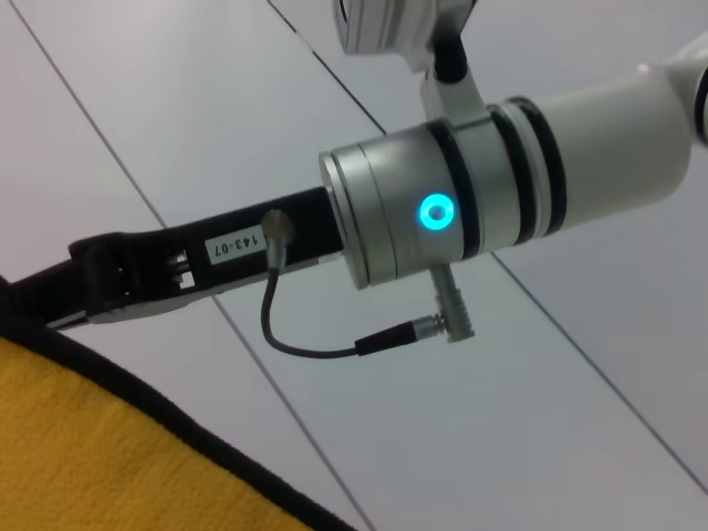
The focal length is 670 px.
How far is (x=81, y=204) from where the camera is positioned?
23.17 inches

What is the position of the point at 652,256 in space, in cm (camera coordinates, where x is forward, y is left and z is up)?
(72.4, -32.5, 1.3)

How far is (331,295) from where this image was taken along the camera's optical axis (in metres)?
0.67

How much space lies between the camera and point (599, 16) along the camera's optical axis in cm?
72.9

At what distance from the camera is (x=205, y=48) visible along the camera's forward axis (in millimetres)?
797

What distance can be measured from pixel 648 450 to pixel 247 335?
0.46 metres

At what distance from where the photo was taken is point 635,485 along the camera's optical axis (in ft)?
2.30

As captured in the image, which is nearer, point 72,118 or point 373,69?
point 72,118

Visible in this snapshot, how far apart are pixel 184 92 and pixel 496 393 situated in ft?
1.51

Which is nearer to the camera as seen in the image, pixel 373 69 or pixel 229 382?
pixel 229 382

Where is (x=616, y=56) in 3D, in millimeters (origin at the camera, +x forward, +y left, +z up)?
(721, -286, 225)

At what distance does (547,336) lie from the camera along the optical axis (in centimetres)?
77.7

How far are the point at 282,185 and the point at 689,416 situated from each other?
0.49 metres

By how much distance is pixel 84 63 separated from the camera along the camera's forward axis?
2.278ft

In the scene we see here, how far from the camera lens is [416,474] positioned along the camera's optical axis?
593mm

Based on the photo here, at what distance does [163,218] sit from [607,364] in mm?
503

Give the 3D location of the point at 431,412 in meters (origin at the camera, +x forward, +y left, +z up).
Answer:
(0.641, -0.081, -0.136)

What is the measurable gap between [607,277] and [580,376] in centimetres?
11.6

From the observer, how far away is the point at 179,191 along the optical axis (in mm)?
650

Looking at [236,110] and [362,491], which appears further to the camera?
[236,110]

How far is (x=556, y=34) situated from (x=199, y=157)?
41.2cm
